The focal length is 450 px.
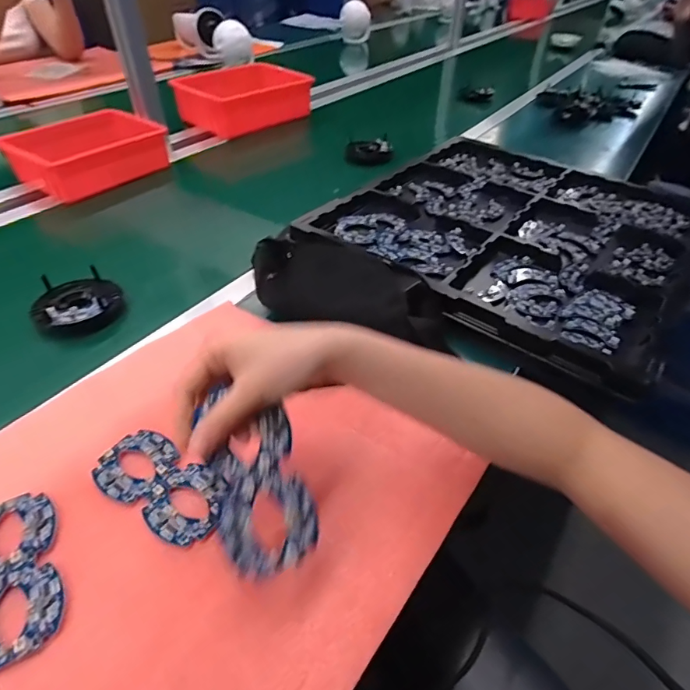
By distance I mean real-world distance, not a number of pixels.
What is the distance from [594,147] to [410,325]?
1.29 metres

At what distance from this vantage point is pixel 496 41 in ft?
7.44

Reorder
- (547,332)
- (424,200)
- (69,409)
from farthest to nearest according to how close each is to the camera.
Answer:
(424,200) > (547,332) > (69,409)

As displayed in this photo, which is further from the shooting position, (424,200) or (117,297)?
(424,200)

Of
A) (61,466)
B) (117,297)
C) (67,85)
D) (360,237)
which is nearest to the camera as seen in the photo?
(61,466)

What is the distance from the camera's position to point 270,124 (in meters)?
1.11

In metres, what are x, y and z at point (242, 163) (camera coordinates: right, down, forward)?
(-0.250, -0.444, 1.127)

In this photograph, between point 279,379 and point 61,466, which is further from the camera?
point 61,466

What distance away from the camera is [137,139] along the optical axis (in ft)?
2.86

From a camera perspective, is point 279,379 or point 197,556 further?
point 197,556

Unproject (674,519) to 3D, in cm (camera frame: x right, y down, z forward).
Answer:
(20.7, 10.9, 27.7)

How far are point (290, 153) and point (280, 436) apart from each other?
3.576 feet

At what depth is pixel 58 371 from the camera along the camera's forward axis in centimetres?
86.7

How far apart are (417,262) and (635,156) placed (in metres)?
1.00

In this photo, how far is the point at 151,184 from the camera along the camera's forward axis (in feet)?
3.02

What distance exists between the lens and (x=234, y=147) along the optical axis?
109.8cm

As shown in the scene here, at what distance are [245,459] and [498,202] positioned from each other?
678mm

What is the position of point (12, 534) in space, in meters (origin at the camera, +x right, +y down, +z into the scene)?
(-0.265, 0.151, 0.358)

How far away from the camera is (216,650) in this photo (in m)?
0.31

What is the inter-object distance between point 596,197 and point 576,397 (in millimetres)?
536

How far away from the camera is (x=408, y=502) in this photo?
396mm

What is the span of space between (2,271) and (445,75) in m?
1.95

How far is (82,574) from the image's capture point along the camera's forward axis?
34.0cm
